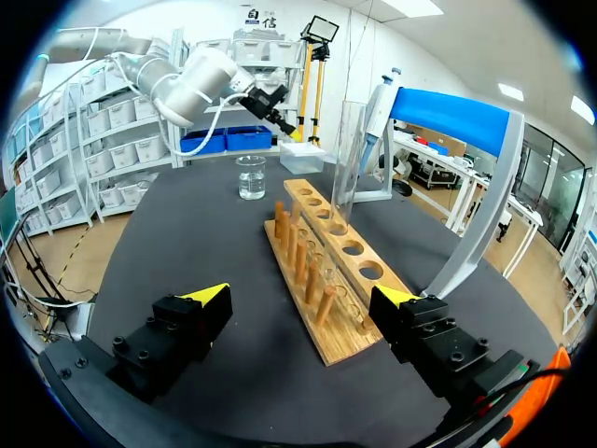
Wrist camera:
Find the real distance, not the image one, between the rack at (326, 271) and the tube at (347, 163). (in metres) Tell me briefly.
Answer: The distance of the rack at (326, 271) from the tube at (347, 163) is about 0.141 metres.
depth from camera for the tube at (347, 163)
(in metres) Tell me briefly.
Answer: The tube at (347, 163) lies at roughly 0.154 metres from the camera.
camera to point (282, 260) distance pls
(in metres) Tell me briefly.
Answer: Point (282, 260) sits 0.255 metres from the camera.
